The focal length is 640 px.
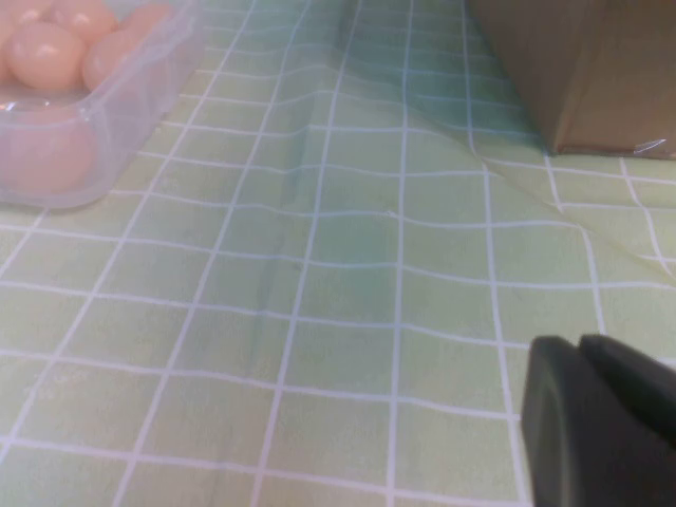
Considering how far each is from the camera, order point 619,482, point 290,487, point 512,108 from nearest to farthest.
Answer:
1. point 619,482
2. point 290,487
3. point 512,108

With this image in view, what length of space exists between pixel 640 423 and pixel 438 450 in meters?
0.166

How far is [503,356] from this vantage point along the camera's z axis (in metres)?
0.275

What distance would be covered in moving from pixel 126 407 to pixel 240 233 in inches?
4.37

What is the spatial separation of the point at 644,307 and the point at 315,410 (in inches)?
6.38

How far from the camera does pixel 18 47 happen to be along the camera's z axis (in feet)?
1.247

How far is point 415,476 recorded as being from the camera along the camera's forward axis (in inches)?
9.19

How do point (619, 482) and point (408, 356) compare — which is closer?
point (619, 482)

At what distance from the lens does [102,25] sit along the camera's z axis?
16.17 inches

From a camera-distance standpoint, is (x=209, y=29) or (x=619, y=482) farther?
(x=209, y=29)

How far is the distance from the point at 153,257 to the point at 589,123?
26.5 cm

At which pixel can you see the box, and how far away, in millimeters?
[127, 115], 346 millimeters

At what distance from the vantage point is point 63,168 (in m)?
0.321

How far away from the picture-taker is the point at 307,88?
43.0 cm

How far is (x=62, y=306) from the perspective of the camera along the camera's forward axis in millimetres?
290

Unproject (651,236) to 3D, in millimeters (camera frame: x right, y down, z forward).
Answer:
(173, -13, 347)

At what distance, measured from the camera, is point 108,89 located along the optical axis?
320 millimetres

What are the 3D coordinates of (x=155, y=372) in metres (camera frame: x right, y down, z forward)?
(-0.072, 0.046, 0.265)
